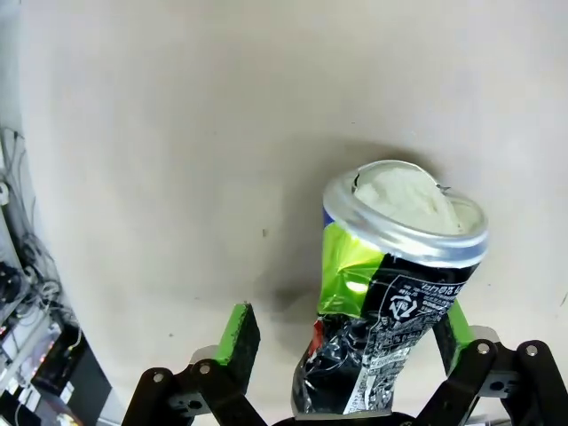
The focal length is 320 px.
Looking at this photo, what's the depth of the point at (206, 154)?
Roughly 123 millimetres
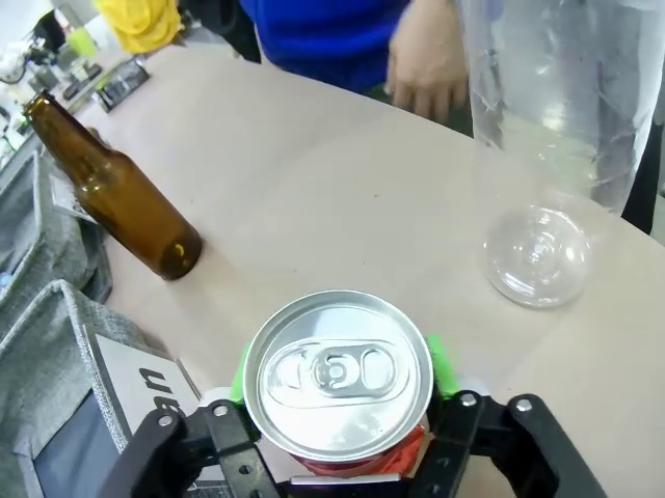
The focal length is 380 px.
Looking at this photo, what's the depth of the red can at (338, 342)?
Roughly 101 millimetres
